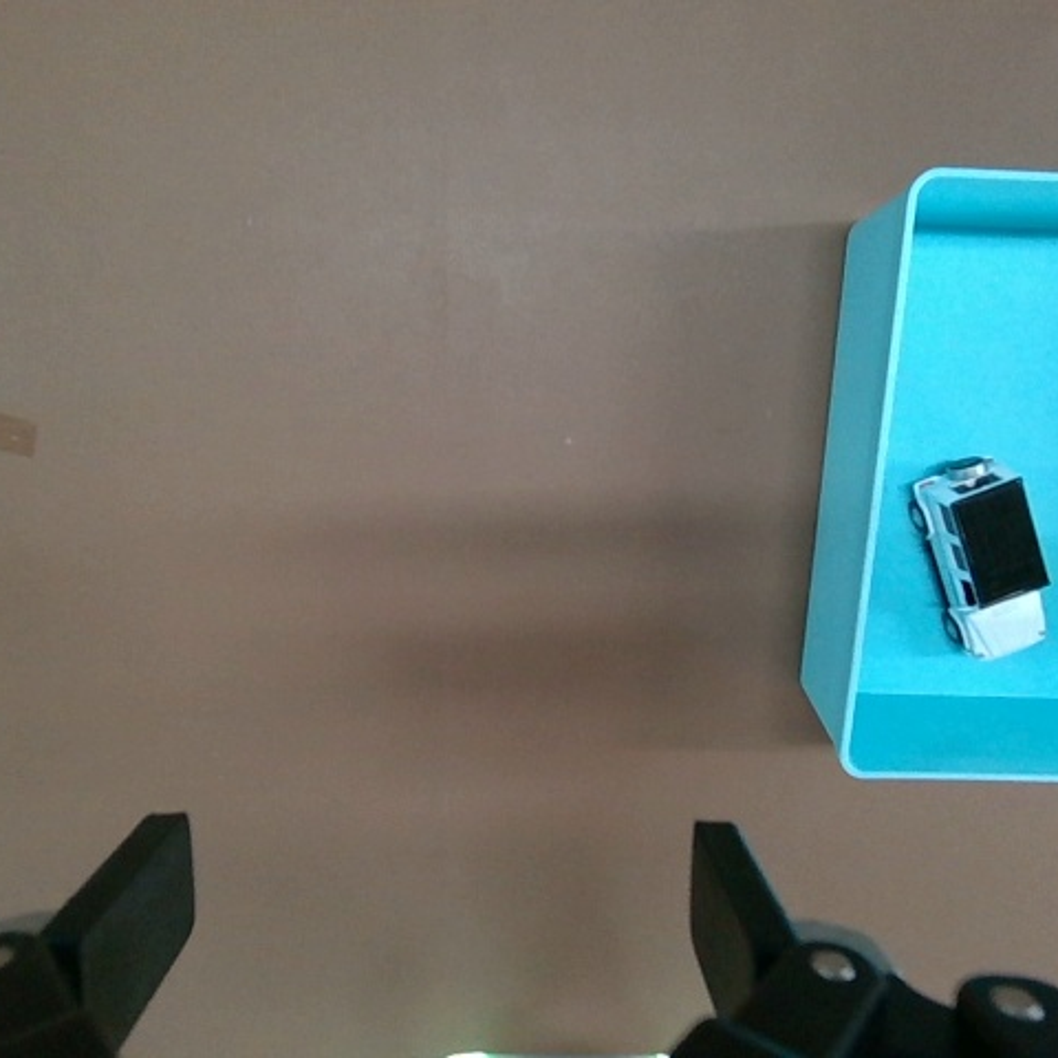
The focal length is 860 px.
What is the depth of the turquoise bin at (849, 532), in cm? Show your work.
True size ≈ 32.2 cm
Edges: (1001, 778), (1017, 172)
Size in the image = √((1017 − 1001)² + (778 − 172)²) = 606 px
Distance from the camera = focal length × true size / size in the image = 860 × 32.2 / 606 = 45.7 cm
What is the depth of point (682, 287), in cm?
51.5
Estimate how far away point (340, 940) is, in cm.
61.5
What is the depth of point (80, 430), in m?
0.54
